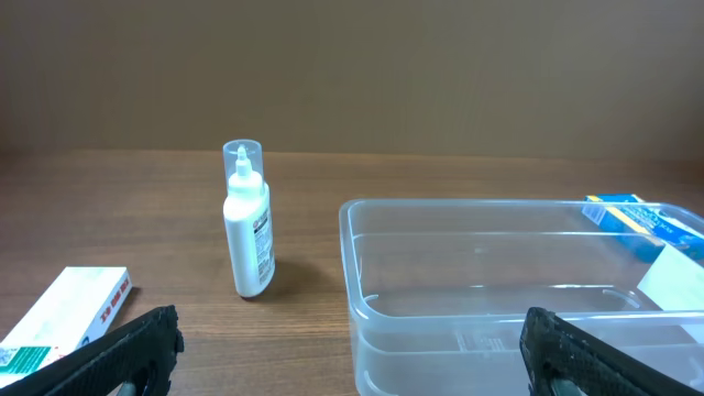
please estimate depth for the small white bottle at 248,235
Answer in centimeters. Round it. Just the number.

29

Which is more close to camera, point 416,151 or point 345,343?

point 345,343

Can you see whether point 219,98 or point 518,376 is farther from the camera?

point 219,98

Is it more than 80 cm from the camera to point 618,309?

No

depth of point 66,297
Answer in centimeters. Round it. Just the number.

29

